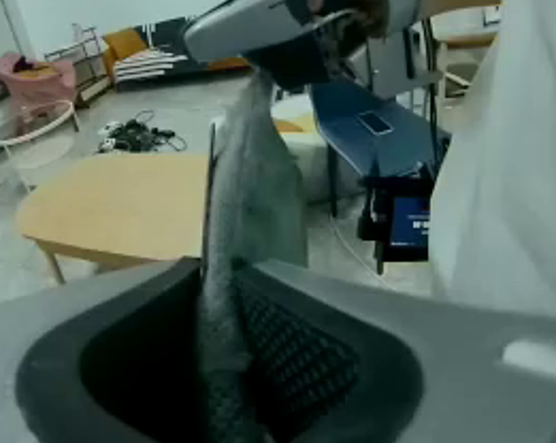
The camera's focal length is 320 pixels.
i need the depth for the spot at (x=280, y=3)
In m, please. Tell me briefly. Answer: The camera is 0.14 metres from the spot at (x=280, y=3).
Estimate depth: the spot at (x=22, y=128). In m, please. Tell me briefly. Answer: It's 1.73 metres away.
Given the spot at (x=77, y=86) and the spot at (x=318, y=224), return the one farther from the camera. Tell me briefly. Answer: That would be the spot at (x=77, y=86).
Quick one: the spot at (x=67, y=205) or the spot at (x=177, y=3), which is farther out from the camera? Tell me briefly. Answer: Looks like the spot at (x=177, y=3).
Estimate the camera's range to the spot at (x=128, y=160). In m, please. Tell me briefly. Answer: About 1.20 metres.
